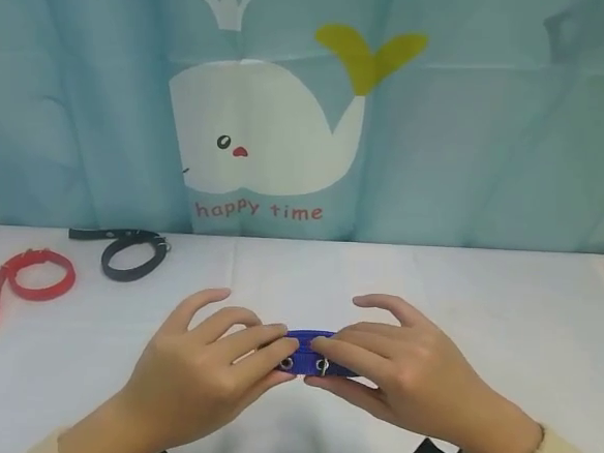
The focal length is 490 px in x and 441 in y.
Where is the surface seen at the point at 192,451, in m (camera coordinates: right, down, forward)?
(-0.103, 0.236, 0.442)

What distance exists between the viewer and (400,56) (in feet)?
1.727

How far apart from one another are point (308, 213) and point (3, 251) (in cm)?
41.8

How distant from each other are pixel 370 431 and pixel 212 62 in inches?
17.38

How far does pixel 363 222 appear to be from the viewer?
2.351ft

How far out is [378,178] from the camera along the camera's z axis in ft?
2.148

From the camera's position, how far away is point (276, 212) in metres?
0.684

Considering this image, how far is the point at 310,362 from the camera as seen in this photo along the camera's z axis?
12.95 inches

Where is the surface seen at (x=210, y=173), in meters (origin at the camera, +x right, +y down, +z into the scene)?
(-0.117, -0.075, 0.618)

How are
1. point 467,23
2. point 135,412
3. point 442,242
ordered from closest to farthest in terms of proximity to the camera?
point 135,412 < point 467,23 < point 442,242

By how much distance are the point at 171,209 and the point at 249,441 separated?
1.152ft

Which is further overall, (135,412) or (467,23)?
(467,23)

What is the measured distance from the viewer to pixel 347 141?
0.613m

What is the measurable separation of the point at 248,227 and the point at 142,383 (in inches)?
17.34

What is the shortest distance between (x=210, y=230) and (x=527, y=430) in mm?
486

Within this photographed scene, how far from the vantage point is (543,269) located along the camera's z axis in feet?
2.308

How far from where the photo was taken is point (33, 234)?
2.132 ft

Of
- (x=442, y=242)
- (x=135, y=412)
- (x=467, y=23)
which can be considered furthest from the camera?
(x=442, y=242)

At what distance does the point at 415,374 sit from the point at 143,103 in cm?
42.4

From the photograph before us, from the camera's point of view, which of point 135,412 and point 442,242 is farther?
point 442,242

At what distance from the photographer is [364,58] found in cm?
53.5

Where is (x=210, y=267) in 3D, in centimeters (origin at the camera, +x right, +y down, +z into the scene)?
(-12.5, 6.2, 65.1)
